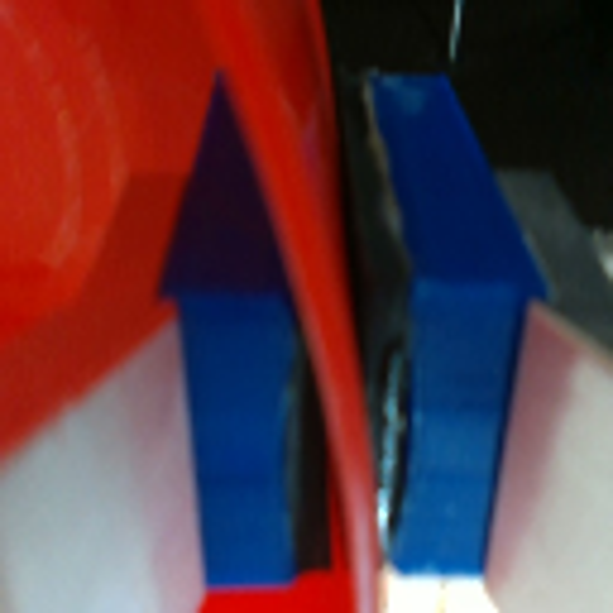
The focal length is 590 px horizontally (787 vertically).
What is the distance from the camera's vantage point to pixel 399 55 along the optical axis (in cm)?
24.8

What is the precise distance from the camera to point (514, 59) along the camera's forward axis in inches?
9.94

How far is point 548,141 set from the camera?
0.21m

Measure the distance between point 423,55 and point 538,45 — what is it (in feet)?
0.18

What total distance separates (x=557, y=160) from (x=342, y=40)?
9.8 centimetres

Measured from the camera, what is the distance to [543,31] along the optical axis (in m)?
0.28

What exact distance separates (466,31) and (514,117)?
0.200 feet

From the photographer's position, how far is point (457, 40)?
10.25 inches

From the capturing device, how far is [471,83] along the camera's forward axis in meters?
0.23

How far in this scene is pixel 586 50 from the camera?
26.5cm

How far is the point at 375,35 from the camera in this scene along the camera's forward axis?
0.26 metres

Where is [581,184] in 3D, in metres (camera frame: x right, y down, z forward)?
(0.089, -0.029, 0.193)

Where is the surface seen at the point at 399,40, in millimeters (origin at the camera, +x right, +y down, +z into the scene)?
(40, -85, 256)

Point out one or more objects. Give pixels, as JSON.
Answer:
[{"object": "orange-red bowl", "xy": [98, 193]}]
